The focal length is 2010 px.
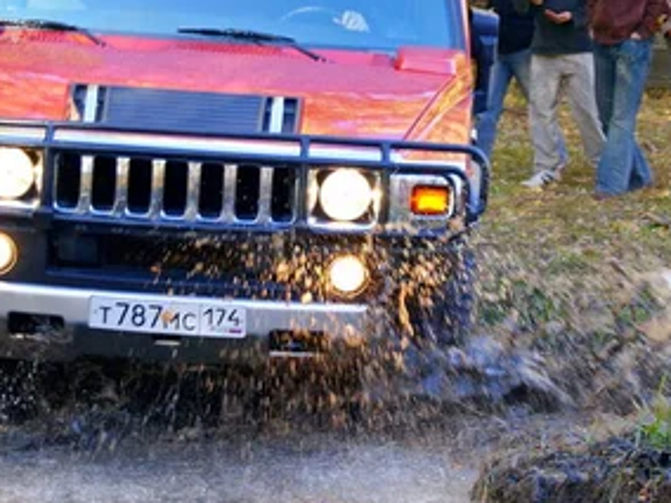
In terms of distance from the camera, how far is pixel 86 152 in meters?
6.29

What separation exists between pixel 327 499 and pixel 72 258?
1.13 m

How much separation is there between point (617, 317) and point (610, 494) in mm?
2807

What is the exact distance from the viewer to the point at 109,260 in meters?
6.51

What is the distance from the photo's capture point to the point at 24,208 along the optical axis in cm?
635

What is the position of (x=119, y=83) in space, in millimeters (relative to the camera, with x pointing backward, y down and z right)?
(-6610, -554, -713)

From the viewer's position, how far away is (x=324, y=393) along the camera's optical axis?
690cm

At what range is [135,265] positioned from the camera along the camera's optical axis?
6.50 metres

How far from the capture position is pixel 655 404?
6.60 metres

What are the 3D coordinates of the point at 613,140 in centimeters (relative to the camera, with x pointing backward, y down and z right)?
(-1315, -72, 179)

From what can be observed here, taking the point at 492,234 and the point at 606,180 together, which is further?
the point at 606,180

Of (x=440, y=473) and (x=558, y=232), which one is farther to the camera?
(x=558, y=232)

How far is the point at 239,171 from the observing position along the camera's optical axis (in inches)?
250

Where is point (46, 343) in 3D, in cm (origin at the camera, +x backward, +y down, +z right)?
(-641, 30, -93)

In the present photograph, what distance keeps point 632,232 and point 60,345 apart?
18.7 feet

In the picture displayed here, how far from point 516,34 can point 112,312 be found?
807 cm

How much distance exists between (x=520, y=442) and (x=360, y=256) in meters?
0.85

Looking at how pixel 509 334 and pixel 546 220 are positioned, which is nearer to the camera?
pixel 509 334

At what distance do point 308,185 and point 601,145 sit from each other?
25.5 ft

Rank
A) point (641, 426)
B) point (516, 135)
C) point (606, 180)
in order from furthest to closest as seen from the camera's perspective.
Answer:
point (516, 135) → point (606, 180) → point (641, 426)

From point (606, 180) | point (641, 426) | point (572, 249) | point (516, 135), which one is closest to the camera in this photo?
point (641, 426)

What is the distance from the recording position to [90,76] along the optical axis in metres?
6.64

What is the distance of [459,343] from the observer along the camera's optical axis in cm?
684
